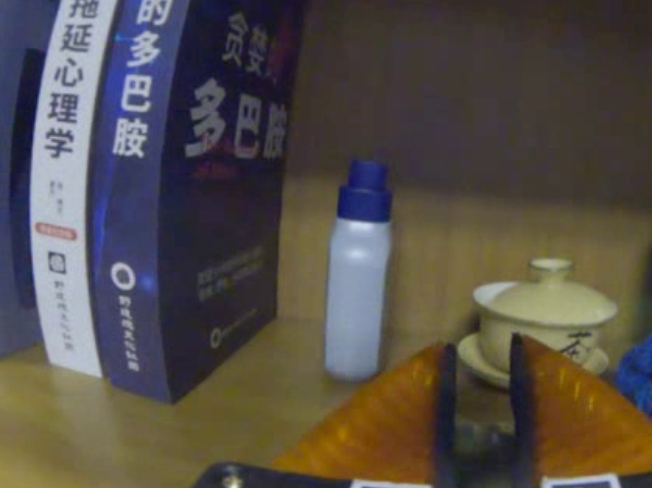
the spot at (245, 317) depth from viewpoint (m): 0.318
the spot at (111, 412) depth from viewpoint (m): 0.215
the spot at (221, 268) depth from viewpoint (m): 0.277
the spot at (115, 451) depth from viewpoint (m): 0.185
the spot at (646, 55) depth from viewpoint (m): 0.296
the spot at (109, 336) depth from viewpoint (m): 0.224
